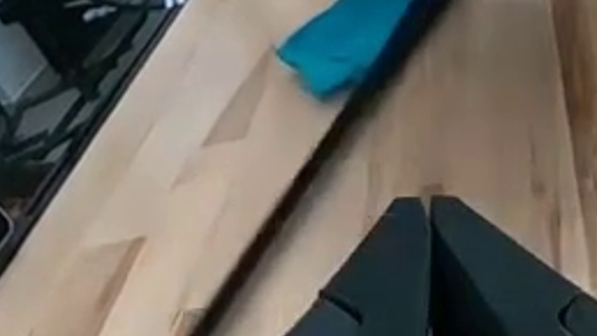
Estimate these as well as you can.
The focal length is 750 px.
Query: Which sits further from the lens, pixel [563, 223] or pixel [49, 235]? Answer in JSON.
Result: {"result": "pixel [49, 235]"}
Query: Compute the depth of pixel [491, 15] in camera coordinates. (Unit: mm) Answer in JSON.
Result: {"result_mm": 439}
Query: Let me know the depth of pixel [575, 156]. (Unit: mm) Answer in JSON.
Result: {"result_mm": 318}
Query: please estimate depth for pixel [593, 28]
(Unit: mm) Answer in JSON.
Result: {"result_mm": 384}
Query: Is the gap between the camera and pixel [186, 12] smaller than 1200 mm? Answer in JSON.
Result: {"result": true}
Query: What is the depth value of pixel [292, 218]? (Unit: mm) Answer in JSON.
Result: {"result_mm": 371}
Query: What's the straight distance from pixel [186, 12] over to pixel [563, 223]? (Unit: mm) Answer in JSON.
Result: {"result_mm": 443}
